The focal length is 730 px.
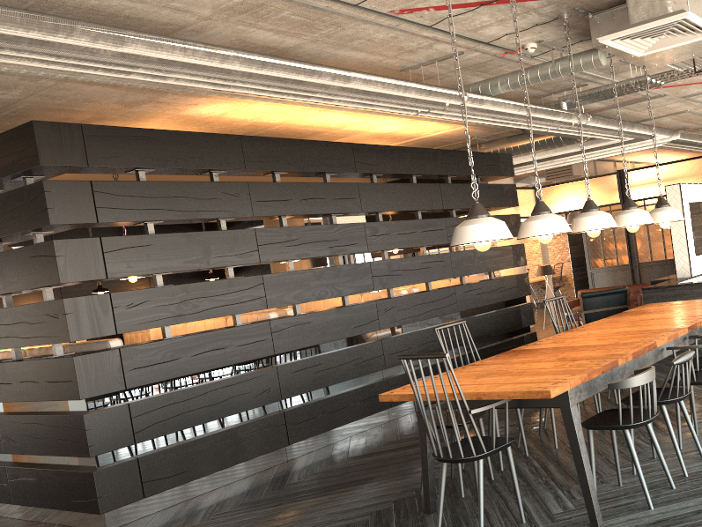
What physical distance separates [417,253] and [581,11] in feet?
18.7

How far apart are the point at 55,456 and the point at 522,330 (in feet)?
17.0

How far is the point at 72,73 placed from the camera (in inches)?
230

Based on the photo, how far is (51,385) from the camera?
5796 mm

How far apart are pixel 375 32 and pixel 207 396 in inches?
118

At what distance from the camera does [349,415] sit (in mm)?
7026

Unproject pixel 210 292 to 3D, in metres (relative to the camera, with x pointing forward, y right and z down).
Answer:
(6.26, -1.02, 0.23)

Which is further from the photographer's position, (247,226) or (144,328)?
(247,226)

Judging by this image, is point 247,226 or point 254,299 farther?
point 247,226

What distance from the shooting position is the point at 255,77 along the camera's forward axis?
477 centimetres

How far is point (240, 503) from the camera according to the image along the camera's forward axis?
5572mm

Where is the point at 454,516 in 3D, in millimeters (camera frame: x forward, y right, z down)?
(4261, 582, 1476)

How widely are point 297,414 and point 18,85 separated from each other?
313 centimetres

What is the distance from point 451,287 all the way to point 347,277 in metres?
1.49

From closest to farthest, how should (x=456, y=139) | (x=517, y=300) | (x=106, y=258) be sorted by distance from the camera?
1. (x=106, y=258)
2. (x=517, y=300)
3. (x=456, y=139)

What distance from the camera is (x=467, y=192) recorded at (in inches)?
338

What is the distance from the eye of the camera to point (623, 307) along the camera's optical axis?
9.85 metres

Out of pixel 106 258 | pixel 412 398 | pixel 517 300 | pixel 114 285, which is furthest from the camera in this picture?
pixel 114 285

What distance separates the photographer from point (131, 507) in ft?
18.8

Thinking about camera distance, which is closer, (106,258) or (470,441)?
(470,441)

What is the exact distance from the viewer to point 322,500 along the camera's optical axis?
5206mm

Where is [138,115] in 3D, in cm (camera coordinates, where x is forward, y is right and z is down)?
(725, -174, -127)

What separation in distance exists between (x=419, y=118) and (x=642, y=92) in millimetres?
2529
